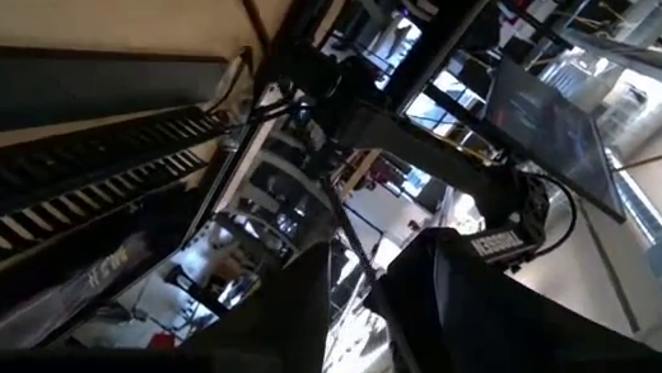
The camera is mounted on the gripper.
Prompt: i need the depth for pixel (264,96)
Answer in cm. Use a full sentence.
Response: Pixel (264,96) is at a depth of 53.0 centimetres.

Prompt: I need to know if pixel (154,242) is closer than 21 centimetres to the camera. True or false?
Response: False

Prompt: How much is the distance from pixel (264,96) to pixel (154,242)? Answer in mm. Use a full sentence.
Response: The real-world distance between pixel (264,96) and pixel (154,242) is approximately 221 millimetres.

